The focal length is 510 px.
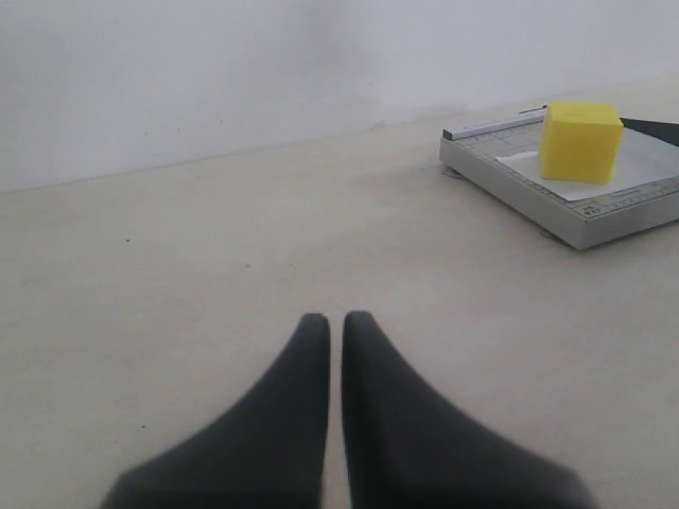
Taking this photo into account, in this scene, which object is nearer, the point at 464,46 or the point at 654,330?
the point at 654,330

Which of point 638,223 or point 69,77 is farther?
point 69,77

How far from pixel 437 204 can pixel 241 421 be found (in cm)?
49.2

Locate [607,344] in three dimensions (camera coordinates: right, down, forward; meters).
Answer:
(0.198, 0.081, 0.372)

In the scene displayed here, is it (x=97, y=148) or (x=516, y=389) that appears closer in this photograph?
(x=516, y=389)

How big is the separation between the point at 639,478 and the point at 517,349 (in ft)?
0.347

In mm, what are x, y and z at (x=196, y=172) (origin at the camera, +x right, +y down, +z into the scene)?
(-166, -73, 627)

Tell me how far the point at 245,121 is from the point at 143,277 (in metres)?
0.290

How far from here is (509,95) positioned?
2.648 feet

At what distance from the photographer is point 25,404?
336 mm

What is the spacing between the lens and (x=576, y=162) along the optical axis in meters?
0.496

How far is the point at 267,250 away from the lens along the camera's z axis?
480 mm

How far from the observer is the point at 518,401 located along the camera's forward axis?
1.081ft

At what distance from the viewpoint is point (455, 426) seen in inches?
2.94

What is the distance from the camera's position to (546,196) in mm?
483

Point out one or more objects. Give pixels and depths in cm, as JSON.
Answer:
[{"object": "pale tabletop", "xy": [212, 265], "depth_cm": 46.2}]

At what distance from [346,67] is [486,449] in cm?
66.0

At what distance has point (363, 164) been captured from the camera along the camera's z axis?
637 mm
